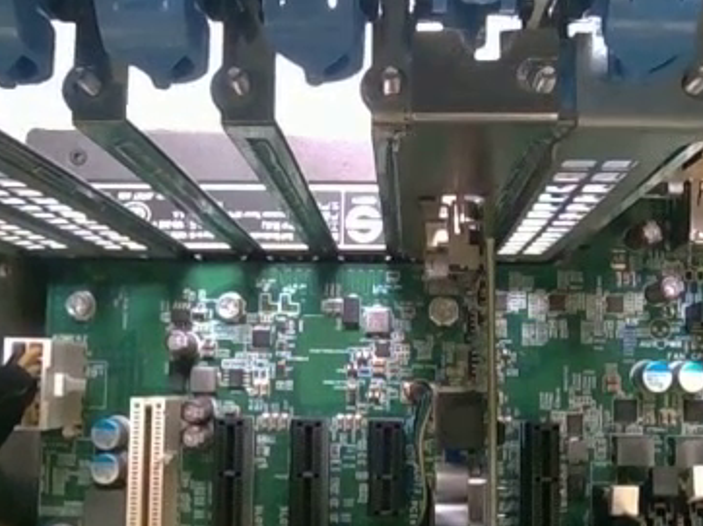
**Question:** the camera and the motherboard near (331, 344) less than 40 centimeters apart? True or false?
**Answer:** True

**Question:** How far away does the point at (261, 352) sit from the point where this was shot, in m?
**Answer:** 0.211 meters

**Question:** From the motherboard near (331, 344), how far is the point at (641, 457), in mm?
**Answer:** 89 millimeters

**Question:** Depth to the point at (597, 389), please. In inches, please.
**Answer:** 8.0 inches

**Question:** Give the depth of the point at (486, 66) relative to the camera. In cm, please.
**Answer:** 10.3 centimeters

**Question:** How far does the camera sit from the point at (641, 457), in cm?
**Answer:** 19.6 centimeters

